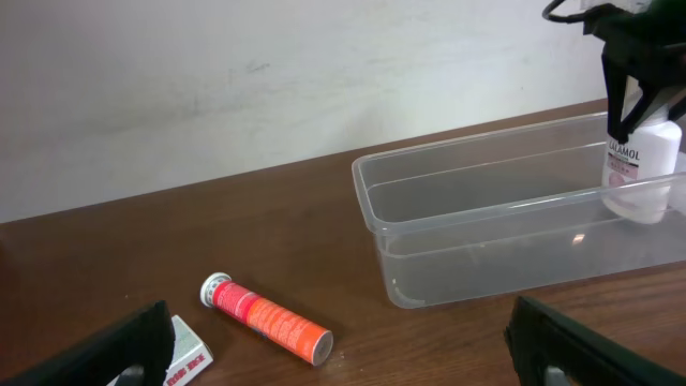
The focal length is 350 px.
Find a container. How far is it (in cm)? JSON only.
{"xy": [491, 221], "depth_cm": 25.4}
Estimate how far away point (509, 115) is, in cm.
64.5
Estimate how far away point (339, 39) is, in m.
0.547
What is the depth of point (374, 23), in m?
0.542
